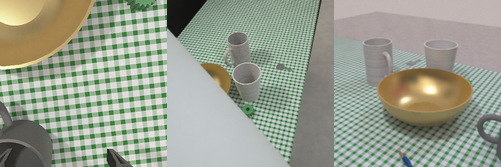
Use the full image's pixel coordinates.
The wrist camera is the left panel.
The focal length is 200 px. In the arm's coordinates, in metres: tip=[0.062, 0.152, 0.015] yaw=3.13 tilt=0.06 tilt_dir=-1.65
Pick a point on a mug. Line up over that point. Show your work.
Mug: at (15, 134)
Where the gripper would land: (59, 123)
Gap right in the picture ~ -0.045 m
Gap up in the picture ~ 0.004 m
Picture right, in the arm's axes = (cos(yaw), sin(yaw)) = (cos(3.13), sin(3.13)) = (-1.000, 0.012)
Picture up, in the arm's axes = (-sin(yaw), cos(yaw)) = (-0.012, -1.000)
Move = gap right * picture right + gap up * picture up = -0.045 * (-1.000, 0.012) + 0.004 * (-0.012, -1.000) = (0.045, -0.005) m
Target = tip + move = (0.062, 0.152) + (0.045, -0.005) = (0.107, 0.147) m
Distance to move = sqrt(0.045**2 + (-0.005)**2) = 0.045 m
Lined up to begin with (within 0.02 m)? 0.045 >= 0.02, so no
